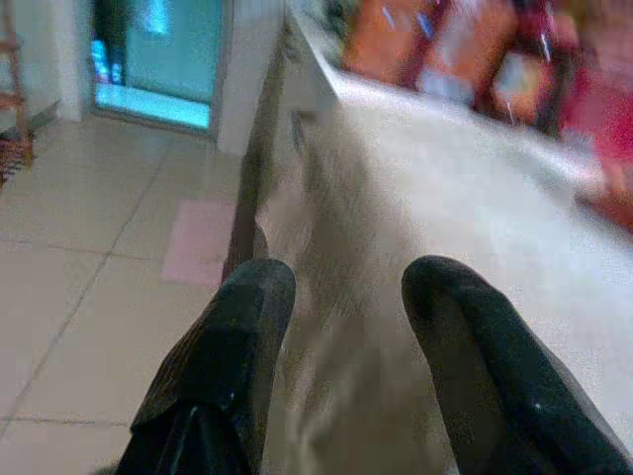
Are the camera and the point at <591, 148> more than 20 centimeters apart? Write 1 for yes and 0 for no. 1
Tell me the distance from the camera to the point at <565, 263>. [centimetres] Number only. 18.7
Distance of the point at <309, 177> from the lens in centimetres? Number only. 35.9
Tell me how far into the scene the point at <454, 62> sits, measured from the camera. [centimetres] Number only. 45.3
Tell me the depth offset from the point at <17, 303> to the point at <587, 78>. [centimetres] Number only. -44.7
